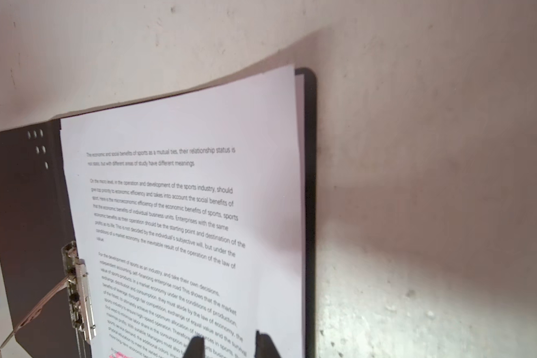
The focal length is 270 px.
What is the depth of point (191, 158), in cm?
15.6
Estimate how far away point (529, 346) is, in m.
0.088
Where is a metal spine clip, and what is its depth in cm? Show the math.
Location: (74, 267)
Edge pixels: (71, 242), (86, 341)
Size in pixels = √((86 − 71)² + (341 − 242)²) = 100 px
True size ≈ 9.8 cm
Depth = focal length × true size ÷ size in pixels = 270 × 9.8 ÷ 100 = 26.5 cm
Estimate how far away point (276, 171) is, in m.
0.127
